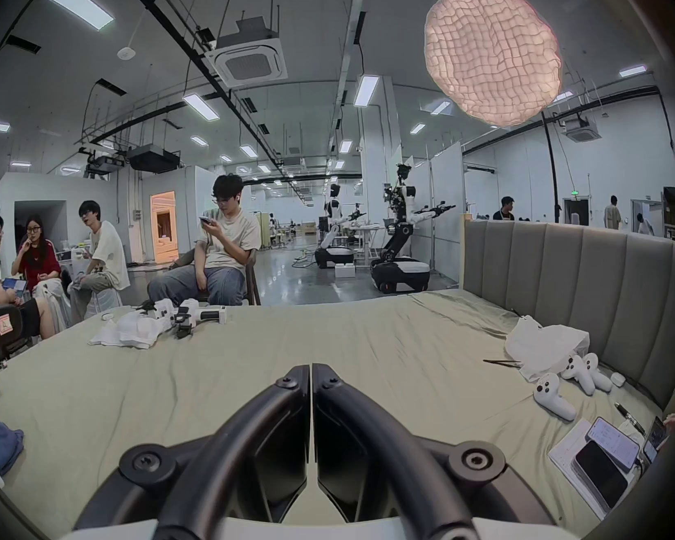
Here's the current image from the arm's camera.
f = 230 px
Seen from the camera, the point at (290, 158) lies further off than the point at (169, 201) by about 1.36 m.
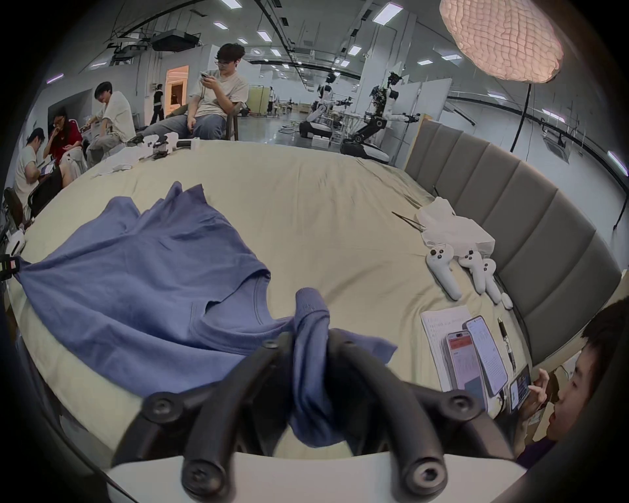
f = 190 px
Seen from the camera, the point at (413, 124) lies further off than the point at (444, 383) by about 2.17 m.
